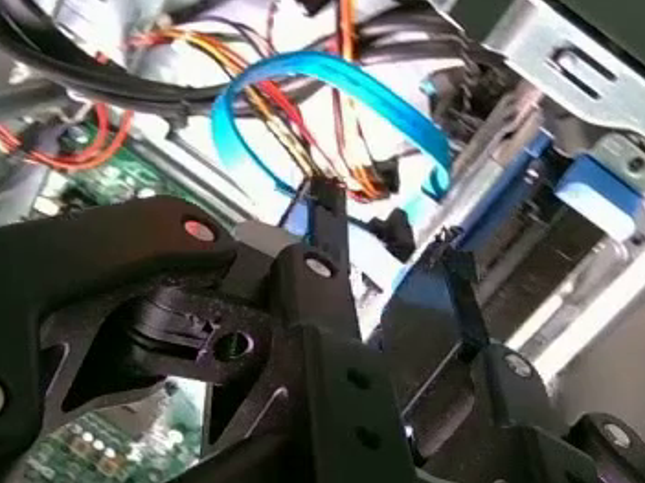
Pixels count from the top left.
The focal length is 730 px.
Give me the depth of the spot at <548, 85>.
13.8 centimeters
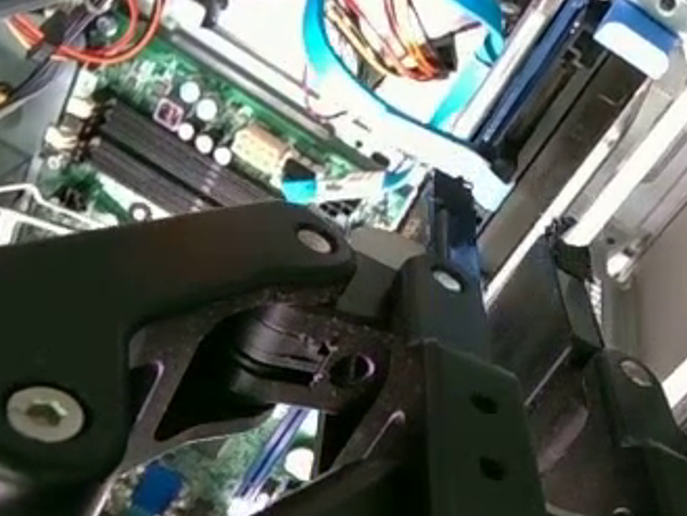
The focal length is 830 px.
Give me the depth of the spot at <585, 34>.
18.3 centimeters
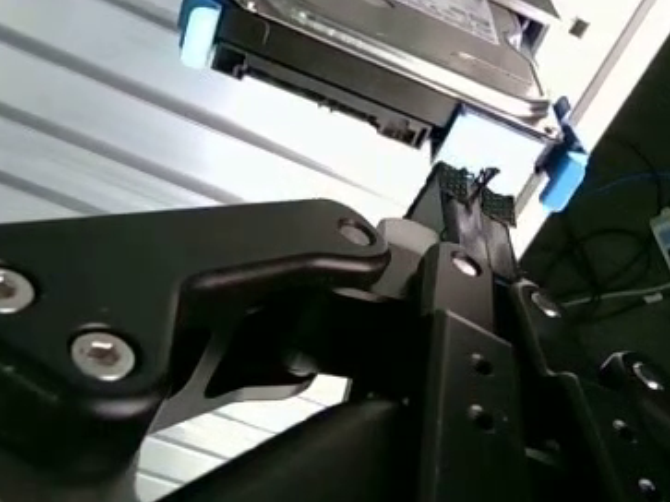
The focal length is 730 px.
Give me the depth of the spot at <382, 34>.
20.3 centimeters
